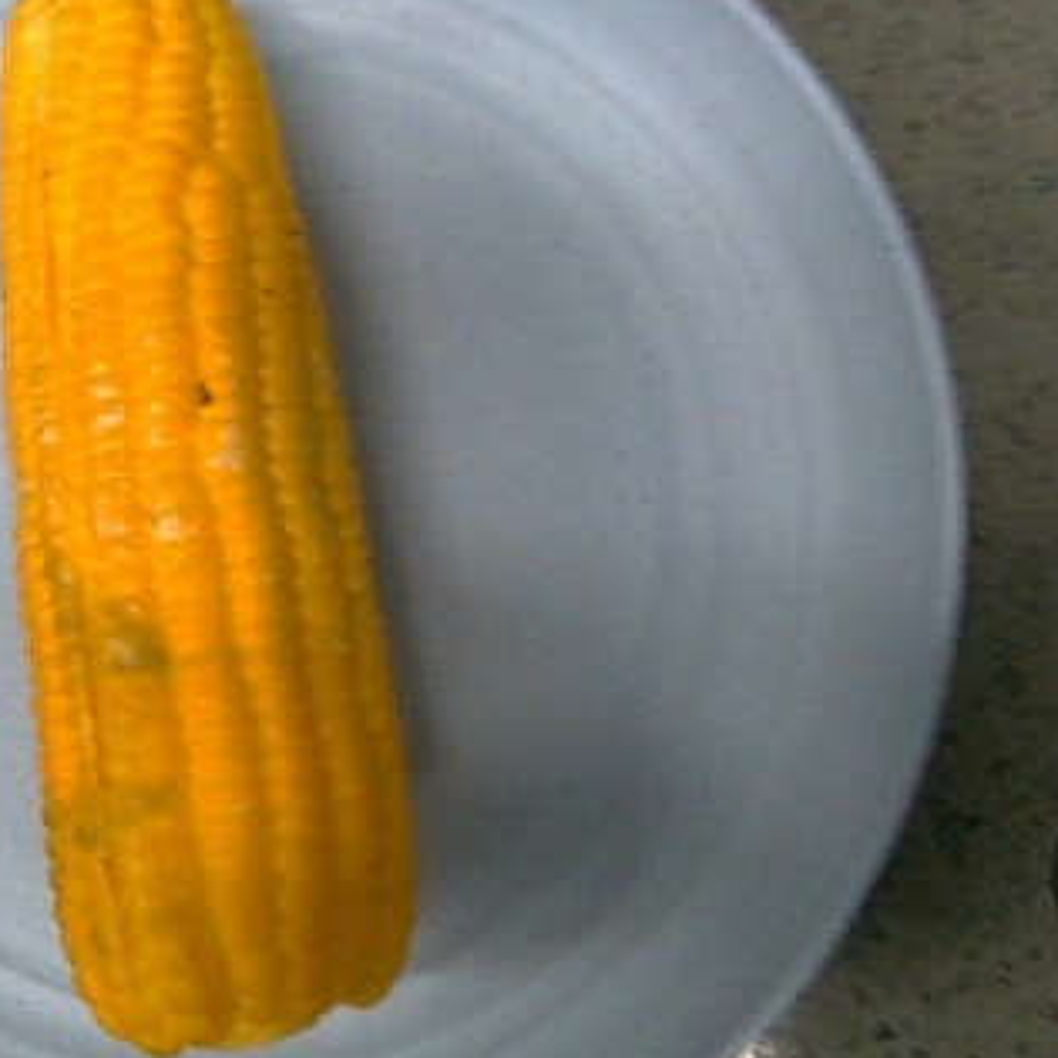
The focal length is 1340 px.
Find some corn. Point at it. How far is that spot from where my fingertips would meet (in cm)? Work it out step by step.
Where the fingertips would meet: at (472, 820), depth ≈ 10.0 cm
Corn: at (213, 696), depth ≈ 16.7 cm
Ahead = object depth − fingertip depth = 16.7 − 10.0 = 6.7 cm
Right of the fingertips ≈ -2.7 cm
Down from the fingertips ≈ 0.0 cm
Total distance = √(ahead² + right² + down²) = √(6.7² + (-2.7)² + 0.0²) = 7.2 cm
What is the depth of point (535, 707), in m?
0.206
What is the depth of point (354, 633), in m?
0.178
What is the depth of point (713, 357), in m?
0.209
